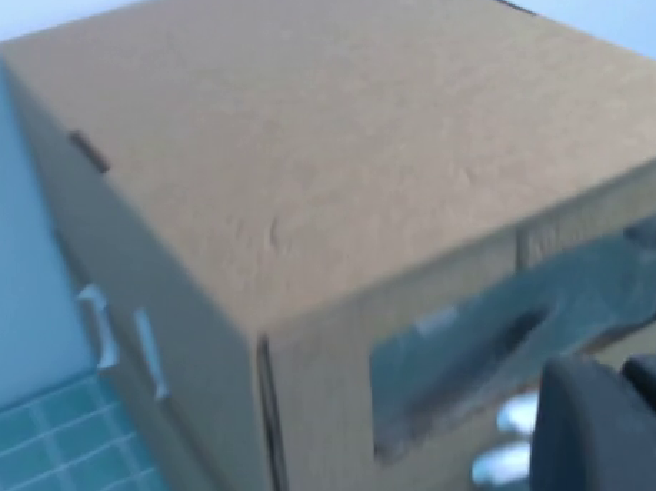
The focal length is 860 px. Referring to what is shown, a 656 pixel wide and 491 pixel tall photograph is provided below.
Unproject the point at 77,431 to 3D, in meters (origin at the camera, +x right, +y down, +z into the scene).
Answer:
(-0.189, 0.141, 0.648)

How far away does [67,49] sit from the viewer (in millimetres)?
541

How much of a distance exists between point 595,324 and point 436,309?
0.125 m

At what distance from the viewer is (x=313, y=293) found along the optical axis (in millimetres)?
338

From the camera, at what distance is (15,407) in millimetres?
672

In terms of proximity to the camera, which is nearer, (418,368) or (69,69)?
(418,368)

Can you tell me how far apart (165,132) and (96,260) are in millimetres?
103

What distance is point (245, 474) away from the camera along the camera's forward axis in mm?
385

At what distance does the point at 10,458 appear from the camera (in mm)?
630

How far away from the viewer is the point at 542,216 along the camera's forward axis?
37.8 cm

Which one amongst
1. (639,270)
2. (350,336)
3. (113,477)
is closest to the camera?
(350,336)

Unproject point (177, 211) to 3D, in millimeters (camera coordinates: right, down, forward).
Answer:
(-68, -15, 388)

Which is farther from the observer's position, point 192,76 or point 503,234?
point 192,76

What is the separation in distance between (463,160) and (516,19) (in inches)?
6.46

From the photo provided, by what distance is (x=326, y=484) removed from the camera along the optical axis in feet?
1.275

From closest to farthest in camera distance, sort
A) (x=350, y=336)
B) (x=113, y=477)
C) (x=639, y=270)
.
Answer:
(x=350, y=336)
(x=639, y=270)
(x=113, y=477)

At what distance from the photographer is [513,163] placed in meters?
0.402

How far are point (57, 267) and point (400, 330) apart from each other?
35.5 cm

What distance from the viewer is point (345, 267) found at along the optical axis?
0.349 metres

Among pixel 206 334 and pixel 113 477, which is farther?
pixel 113 477

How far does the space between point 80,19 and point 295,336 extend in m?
0.332

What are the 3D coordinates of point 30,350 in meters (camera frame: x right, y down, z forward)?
(-0.229, 0.081, 0.656)

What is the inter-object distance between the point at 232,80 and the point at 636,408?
414 millimetres
